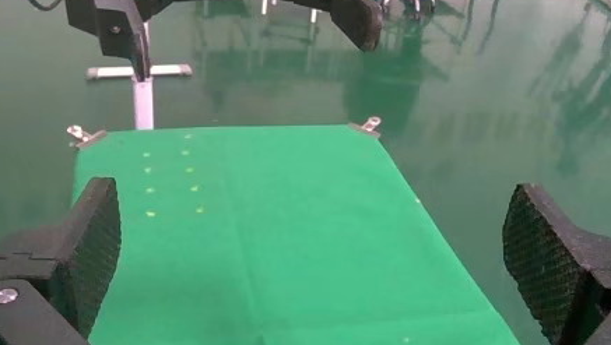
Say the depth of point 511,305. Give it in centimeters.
roughly 193.0 centimeters
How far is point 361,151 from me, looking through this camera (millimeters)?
roughly 1186 millimeters
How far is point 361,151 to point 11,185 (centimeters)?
roughly 143.7 centimeters
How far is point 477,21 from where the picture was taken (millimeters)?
roughly 3976 millimeters
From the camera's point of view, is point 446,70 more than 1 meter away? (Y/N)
Y
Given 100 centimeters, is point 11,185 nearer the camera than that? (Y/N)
N
